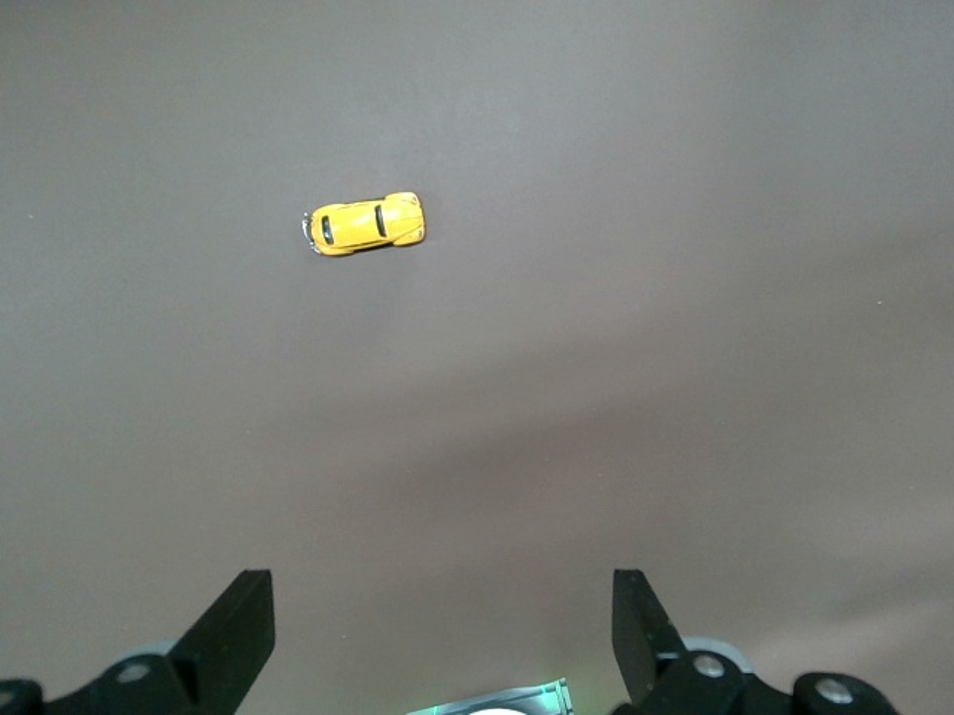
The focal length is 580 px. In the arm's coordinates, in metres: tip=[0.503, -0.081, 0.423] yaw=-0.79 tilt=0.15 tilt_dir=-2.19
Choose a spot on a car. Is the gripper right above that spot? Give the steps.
Car: pixel (367, 222)
Where the gripper would land: (459, 323)
Offset right in the image ~ -0.083 m
Offset up in the image ~ 0.102 m
Image right, in the arm's axes = (cos(yaw), sin(yaw)) = (cos(-0.79), sin(-0.79)) = (0.704, -0.710)
Image up, in the arm's axes = (-sin(yaw), cos(yaw)) = (0.710, 0.704)
Move = offset right * image right + offset up * image up = -0.083 * (0.704, -0.710) + 0.102 * (0.710, 0.704) = (0.014, 0.131) m
New position = tip + move = (0.503, -0.081) + (0.014, 0.131) = (0.517, 0.050) m
Length of the move = sqrt(0.014**2 + 0.131**2) = 0.132 m
Lined up (within 0.02 m)? 0.132 >= 0.02, so no
